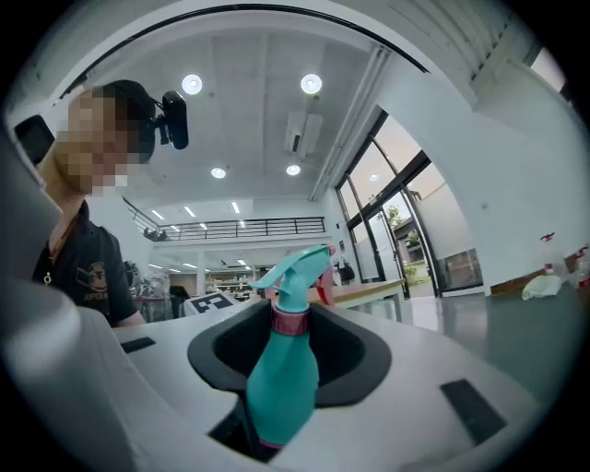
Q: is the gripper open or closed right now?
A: Hard to tell, something's between the dark jaws
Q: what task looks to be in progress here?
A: Looks like a teal spray bottle is being picked up or handled with the gripper.
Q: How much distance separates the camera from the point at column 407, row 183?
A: 2.18 m
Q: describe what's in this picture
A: Fisheye view of a teal spray bottle with a pink collar at the dark gripper jaws, with a person in dark clothes and headgear on the left, a bright high-ceilinged room with a railed upper level and tall windows behind, and more bottles off to the right.
